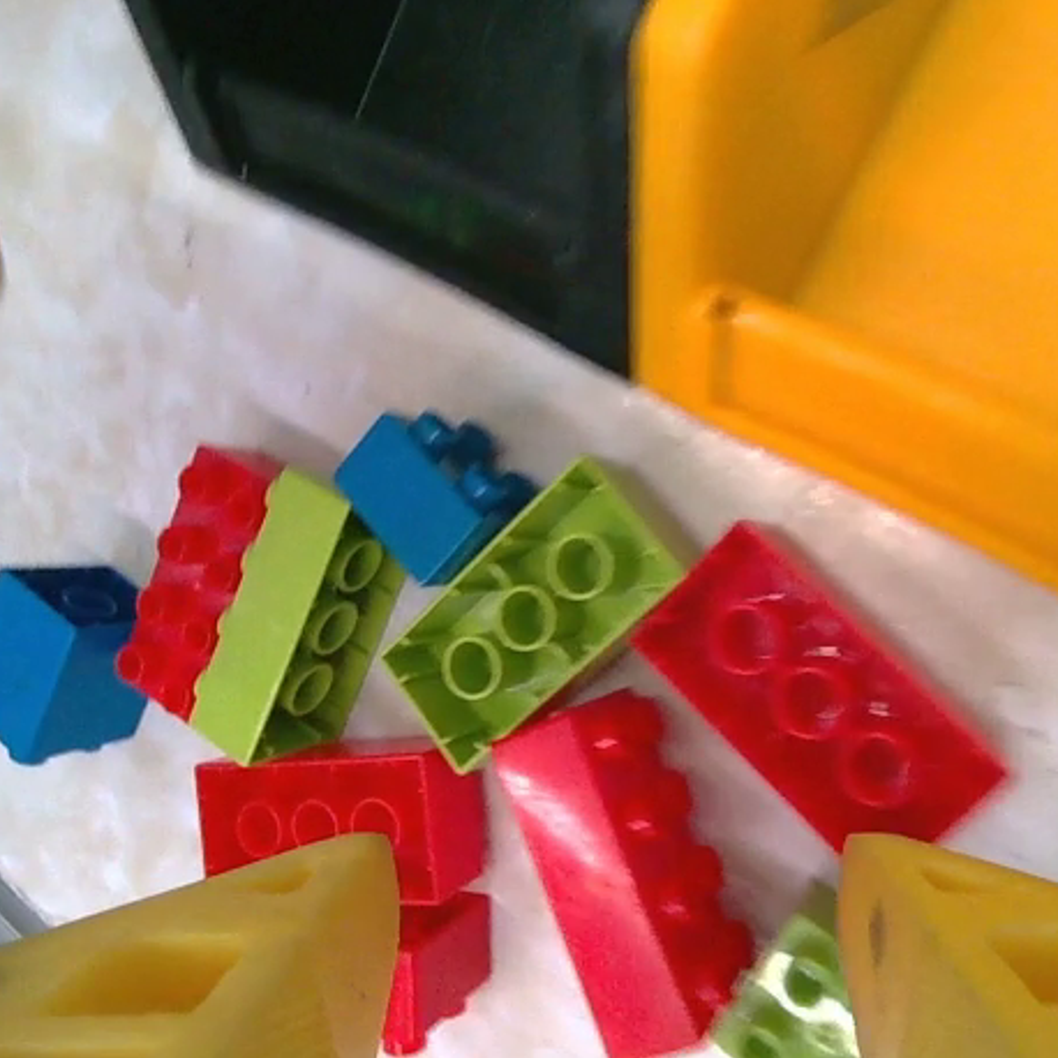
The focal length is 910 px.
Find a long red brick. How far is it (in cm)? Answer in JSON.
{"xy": [818, 712], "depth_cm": 16.3}
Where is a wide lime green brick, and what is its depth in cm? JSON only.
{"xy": [532, 608], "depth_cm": 18.6}
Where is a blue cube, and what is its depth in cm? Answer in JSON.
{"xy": [42, 652], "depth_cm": 22.0}
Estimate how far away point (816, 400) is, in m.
0.142
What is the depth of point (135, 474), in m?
0.251
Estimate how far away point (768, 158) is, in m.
0.134
